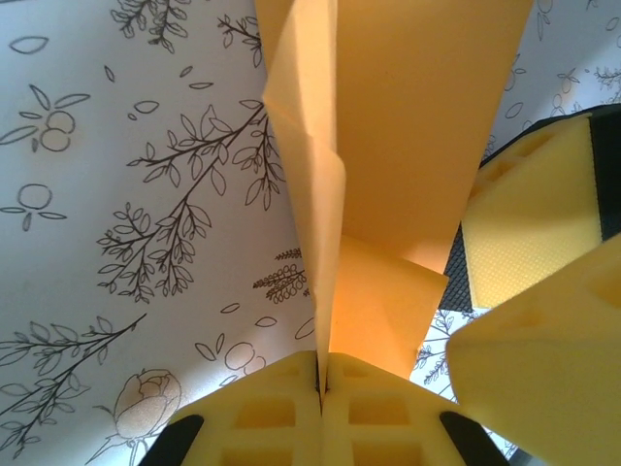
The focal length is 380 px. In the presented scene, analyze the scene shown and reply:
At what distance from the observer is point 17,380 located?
0.083 m

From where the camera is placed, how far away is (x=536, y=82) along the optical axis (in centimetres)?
15.4

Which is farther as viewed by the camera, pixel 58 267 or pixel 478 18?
pixel 478 18

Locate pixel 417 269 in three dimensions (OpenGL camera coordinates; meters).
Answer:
(0.029, -0.010, -0.106)

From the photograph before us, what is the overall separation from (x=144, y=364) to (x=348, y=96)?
0.299 ft

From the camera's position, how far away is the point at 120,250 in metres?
0.090

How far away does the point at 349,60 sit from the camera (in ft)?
0.350

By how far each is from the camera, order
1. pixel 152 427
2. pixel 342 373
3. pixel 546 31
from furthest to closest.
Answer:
pixel 546 31 → pixel 152 427 → pixel 342 373

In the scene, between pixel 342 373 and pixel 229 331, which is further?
pixel 229 331

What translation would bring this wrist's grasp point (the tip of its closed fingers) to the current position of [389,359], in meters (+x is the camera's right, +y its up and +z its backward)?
(0.020, -0.002, -0.016)

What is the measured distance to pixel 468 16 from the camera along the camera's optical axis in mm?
107

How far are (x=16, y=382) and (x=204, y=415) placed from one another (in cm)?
5.3

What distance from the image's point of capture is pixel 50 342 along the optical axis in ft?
0.280

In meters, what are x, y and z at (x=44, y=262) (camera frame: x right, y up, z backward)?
(-0.060, -0.006, -0.083)

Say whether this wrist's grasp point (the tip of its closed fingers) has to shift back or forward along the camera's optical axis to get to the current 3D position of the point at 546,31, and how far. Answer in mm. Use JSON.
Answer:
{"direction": "forward", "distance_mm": 59}

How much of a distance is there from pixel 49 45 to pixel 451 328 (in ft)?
0.503

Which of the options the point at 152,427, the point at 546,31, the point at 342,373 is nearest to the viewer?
the point at 342,373

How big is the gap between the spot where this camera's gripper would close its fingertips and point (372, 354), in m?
0.023

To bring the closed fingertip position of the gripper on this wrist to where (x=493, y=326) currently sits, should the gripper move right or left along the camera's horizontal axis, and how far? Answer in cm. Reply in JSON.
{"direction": "right", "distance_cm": 2.6}

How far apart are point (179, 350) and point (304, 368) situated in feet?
0.129

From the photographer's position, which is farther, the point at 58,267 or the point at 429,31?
the point at 429,31

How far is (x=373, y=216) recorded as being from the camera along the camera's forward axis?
0.112m

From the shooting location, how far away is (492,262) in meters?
0.105

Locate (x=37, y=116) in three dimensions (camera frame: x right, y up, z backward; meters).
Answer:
(-0.058, 0.024, -0.078)

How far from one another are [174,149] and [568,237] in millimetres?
108

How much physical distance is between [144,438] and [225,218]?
0.062m

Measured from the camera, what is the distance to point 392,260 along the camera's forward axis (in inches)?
4.25
